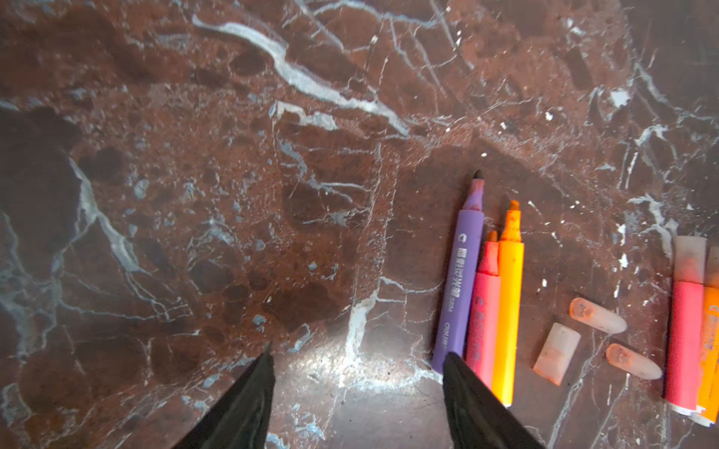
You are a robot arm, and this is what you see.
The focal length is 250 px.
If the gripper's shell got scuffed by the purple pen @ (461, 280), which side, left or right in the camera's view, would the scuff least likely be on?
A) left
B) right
A
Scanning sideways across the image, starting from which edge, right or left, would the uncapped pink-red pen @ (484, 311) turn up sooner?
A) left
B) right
B
